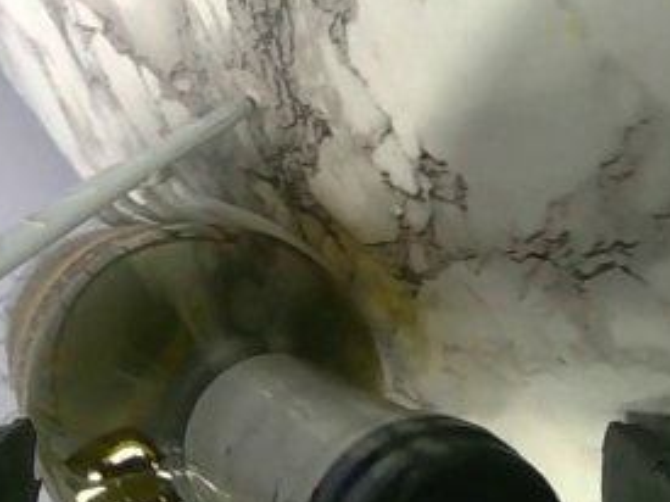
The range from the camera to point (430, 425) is 10.4 centimetres.
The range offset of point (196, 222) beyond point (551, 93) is 7.7 centimetres.
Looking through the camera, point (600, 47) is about 10.0 centimetres away.
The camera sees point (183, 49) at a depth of 23.1 centimetres.
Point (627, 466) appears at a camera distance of 13.6 centimetres.
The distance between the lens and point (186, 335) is 17.3 centimetres.
